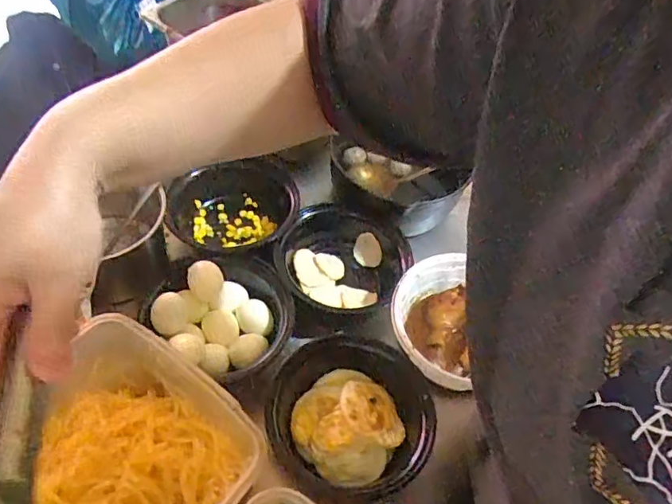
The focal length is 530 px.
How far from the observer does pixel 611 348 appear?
0.23 meters

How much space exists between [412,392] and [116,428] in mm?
306

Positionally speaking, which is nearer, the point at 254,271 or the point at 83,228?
the point at 83,228

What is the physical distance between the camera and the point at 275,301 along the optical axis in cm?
62.9

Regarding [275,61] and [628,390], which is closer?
[628,390]

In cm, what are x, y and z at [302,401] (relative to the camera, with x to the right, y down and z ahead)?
(-3.5, 16.0, 56.9)

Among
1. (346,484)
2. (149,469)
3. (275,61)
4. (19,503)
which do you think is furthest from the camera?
(346,484)

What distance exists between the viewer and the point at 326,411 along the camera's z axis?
1.858ft

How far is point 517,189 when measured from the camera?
0.26m

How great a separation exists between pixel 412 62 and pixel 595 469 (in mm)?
298

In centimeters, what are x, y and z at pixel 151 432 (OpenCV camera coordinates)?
(-16.5, 16.2, 47.7)

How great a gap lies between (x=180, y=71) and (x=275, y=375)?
0.36m

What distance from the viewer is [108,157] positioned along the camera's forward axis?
0.959ft

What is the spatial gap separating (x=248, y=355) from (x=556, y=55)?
1.522ft

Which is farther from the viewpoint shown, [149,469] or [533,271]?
[149,469]

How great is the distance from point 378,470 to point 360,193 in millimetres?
334

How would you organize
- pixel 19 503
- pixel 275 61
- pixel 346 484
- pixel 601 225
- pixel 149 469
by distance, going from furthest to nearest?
1. pixel 346 484
2. pixel 149 469
3. pixel 275 61
4. pixel 19 503
5. pixel 601 225

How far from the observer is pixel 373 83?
39.9 cm

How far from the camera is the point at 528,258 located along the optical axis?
0.889 ft

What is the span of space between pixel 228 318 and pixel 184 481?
203 millimetres

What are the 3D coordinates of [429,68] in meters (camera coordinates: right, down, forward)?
(0.075, -0.147, 0.429)

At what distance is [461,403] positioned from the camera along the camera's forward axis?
2.045ft

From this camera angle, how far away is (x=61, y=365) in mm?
278
